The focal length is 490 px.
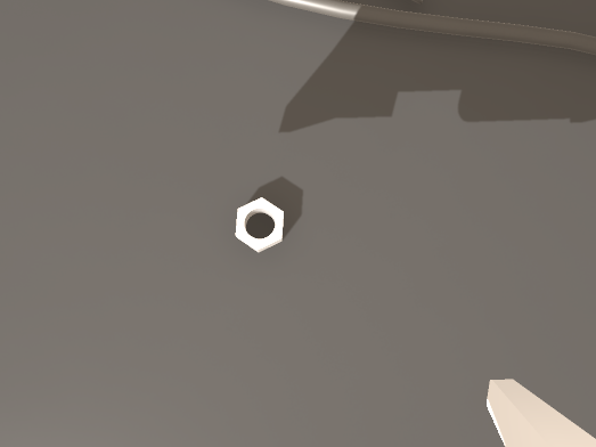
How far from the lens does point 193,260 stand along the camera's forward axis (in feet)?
0.568

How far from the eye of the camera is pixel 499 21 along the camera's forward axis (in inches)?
7.55

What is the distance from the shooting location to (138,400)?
16.5cm

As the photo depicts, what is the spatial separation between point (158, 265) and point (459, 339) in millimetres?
109

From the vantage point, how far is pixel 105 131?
17.9 cm

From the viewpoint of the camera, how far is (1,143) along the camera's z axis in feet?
0.581

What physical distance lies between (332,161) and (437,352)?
7.7 cm

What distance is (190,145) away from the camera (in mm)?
180

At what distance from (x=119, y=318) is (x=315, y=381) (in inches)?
2.82

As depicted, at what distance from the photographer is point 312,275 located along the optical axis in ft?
0.571

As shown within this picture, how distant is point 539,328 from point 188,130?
5.68 inches

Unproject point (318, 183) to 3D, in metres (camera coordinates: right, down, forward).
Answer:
(0.007, -0.015, 0.179)

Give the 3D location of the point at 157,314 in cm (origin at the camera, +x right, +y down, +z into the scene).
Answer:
(-4.9, 3.2, 17.0)

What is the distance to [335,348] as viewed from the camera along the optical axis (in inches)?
6.72
